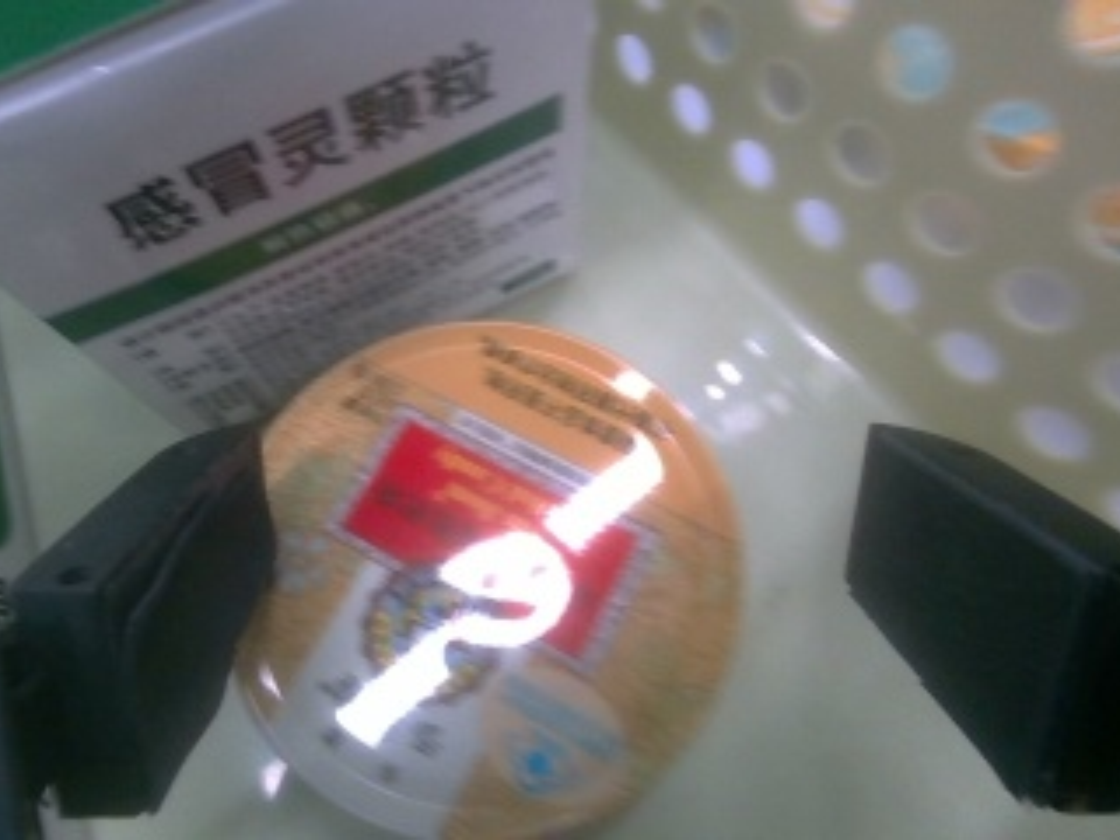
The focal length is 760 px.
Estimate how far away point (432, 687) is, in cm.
9.6
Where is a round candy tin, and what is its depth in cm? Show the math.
Location: (488, 638)
Opposite edges: (280, 556), (735, 614)
Apparent span = sqrt((735 - 280)^2 + (614 - 556)^2) = 459 px
Actual span: about 6.0 cm
Depth = focal length * actual span / apparent span = 760 * 6.0 / 459 = 9.9 cm
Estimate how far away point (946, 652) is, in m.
0.08
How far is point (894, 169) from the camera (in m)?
0.10
